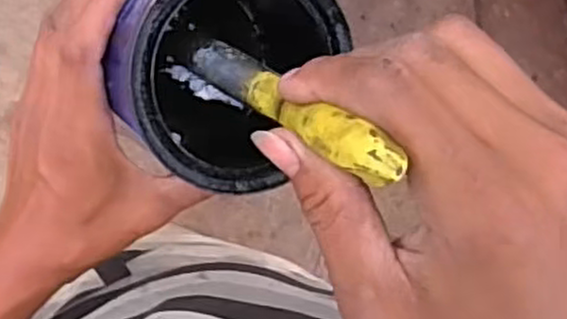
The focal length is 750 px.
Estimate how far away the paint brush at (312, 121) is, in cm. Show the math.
Opposite edges: (194, 51), (406, 176)
Real span across the line of sight ≈ 8.4 cm
Span in pixels = √((406 - 194)² + (176 - 51)²) = 246 px
Depth = focal length · real span / span in pixels = 750 · 8.4 / 246 = 25.6 cm
